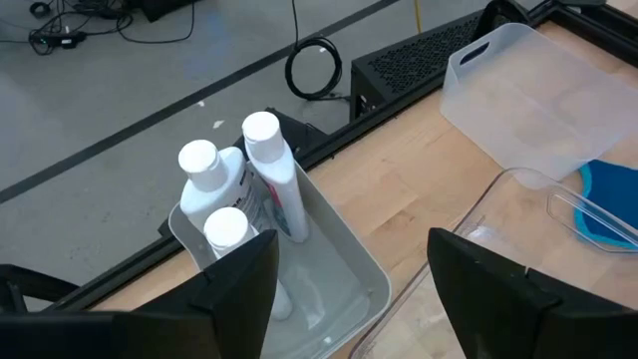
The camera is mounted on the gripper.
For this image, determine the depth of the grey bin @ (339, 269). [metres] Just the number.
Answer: 0.356
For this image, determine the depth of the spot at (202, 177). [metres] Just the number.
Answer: 0.221
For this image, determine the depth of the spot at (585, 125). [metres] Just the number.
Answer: 0.442
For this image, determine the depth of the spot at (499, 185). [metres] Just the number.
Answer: 0.403
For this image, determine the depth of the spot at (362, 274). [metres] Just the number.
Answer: 0.329
